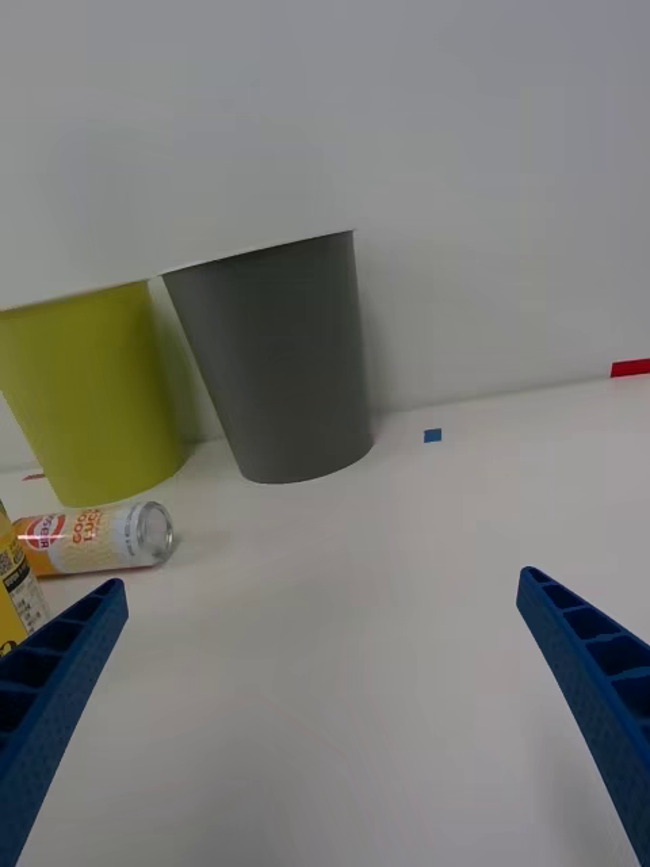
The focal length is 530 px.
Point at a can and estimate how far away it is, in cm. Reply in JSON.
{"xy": [99, 537], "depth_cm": 42.3}
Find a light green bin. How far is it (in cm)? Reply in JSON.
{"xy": [88, 394], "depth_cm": 55.9}
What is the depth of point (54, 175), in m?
0.64
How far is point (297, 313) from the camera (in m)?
0.48
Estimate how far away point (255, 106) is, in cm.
57.6
